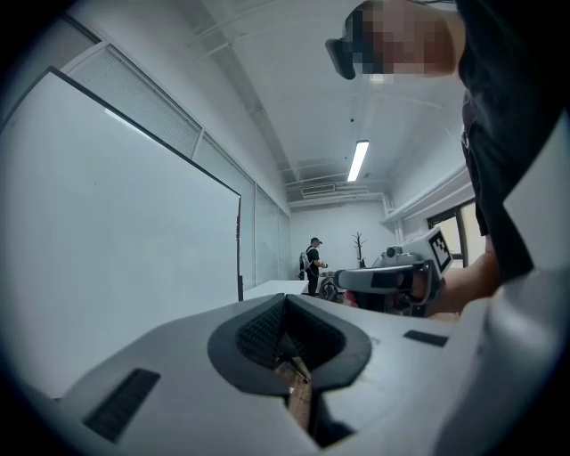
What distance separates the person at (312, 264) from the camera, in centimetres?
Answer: 295 centimetres or so.
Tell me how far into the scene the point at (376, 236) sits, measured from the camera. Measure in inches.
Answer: 143 inches.
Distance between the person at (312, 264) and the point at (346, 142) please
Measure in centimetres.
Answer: 283 centimetres
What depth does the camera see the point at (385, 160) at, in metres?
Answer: Its depth is about 2.83 metres.
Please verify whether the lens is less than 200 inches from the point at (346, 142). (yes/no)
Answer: yes
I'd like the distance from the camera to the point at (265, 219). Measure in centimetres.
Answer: Looks like 241 centimetres.
